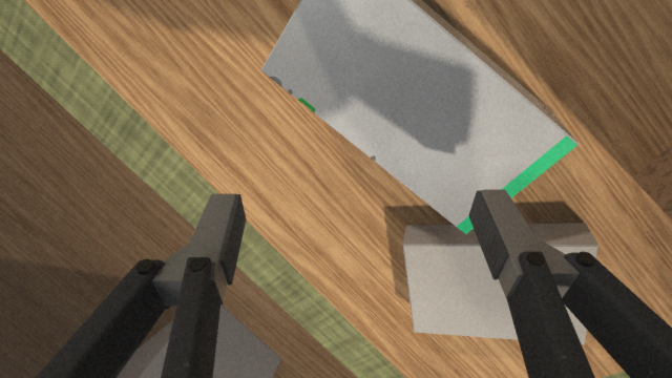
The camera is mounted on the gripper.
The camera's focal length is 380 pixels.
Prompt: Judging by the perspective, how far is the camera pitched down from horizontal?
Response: ~59°

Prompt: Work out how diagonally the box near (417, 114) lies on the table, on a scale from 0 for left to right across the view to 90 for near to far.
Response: ~36°

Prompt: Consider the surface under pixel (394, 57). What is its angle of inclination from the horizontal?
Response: ~0°

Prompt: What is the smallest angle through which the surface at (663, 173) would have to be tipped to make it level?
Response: ~90°

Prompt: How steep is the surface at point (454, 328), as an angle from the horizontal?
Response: ~0°

